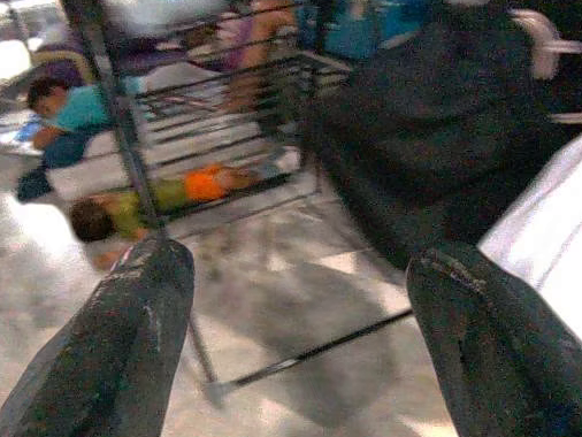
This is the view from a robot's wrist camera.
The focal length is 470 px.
What's the front-to-back distance from the spot at (222, 12) to the spot at (252, 365), relative to the camera? A rough figure will do. Spell it out.
=> Twenty-seven inches
how far away is the spot at (315, 388) from the camera in this shot
A rough figure will do. Spell it out.
=> Thirty-seven inches
please estimate depth for the spot at (275, 286)
A rough figure will do. Spell it out.
=> Forty-six inches
